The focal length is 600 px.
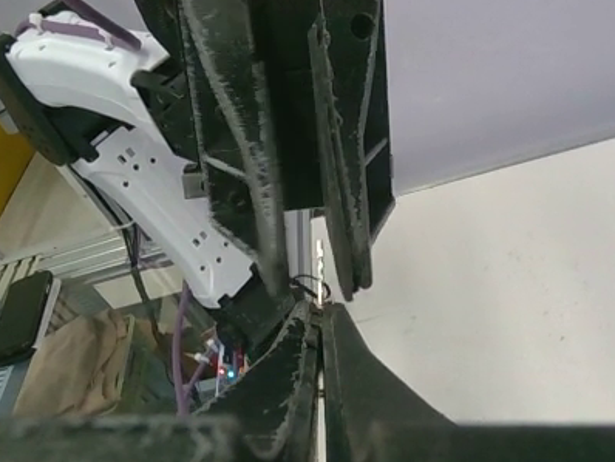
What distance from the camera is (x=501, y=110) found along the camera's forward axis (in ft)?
2.828

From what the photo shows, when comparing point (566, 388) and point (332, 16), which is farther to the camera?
point (566, 388)

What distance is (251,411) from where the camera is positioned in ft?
0.263

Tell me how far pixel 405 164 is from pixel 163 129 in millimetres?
612

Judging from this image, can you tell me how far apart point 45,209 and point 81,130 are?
96.64 inches

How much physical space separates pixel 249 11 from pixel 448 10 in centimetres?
64.1

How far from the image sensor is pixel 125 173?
0.550m

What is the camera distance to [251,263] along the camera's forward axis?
0.618m

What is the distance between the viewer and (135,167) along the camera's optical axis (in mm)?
558

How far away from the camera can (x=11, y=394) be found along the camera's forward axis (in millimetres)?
866

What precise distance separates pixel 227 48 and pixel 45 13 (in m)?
0.383

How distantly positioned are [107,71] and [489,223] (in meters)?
0.526

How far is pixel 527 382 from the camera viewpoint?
1.955 ft

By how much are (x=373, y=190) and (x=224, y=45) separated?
7.1cm

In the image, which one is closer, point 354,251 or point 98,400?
point 354,251

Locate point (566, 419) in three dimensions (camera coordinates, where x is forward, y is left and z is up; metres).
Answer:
(0.556, -0.245, -0.179)

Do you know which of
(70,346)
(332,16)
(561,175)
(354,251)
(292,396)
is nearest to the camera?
(292,396)

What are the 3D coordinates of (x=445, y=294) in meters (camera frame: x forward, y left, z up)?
(0.710, -0.165, -0.076)

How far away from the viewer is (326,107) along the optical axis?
0.172m

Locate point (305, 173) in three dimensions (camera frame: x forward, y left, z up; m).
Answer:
(0.219, 0.001, 0.021)

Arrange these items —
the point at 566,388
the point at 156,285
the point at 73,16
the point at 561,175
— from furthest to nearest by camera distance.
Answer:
the point at 156,285, the point at 561,175, the point at 566,388, the point at 73,16

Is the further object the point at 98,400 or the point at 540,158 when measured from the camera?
the point at 98,400

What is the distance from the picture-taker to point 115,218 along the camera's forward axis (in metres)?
0.953
